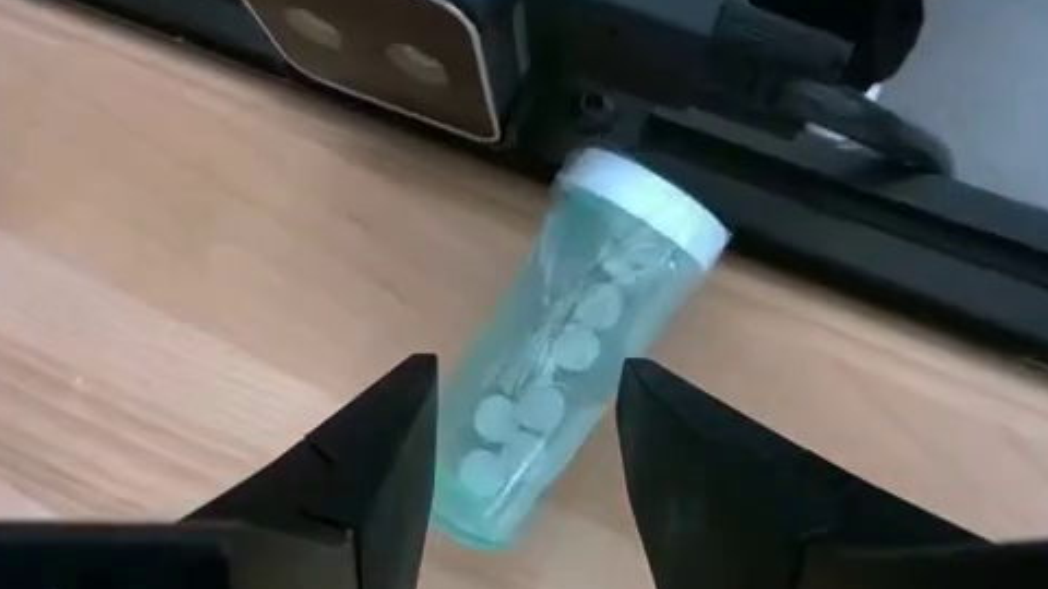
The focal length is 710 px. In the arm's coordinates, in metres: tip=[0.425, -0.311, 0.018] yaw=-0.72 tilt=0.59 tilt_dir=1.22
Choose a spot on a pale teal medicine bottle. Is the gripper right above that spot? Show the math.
Pale teal medicine bottle: pixel (570, 350)
Spot straight below the gripper: (532, 392)
Offset right in the picture ≈ 0.006 m
Offset up in the picture ≈ 0.007 m
Picture right, in the arm's axes = (cos(yaw), sin(yaw)) = (cos(-0.72), sin(-0.72)) = (0.752, -0.659)
Picture up, in the arm's axes = (-sin(yaw), cos(yaw)) = (0.659, 0.752)
Move = offset right * picture right + offset up * picture up = 0.006 * (0.752, -0.659) + 0.007 * (0.659, 0.752) = (0.009, 0.001) m
New position = tip + move = (0.425, -0.311) + (0.009, 0.001) = (0.434, -0.310) m
Length of the move = sqrt(0.009^2 + 0.001^2) = 0.009 m
Lined up (within 0.02 m)? 0.009 < 0.02, so yes
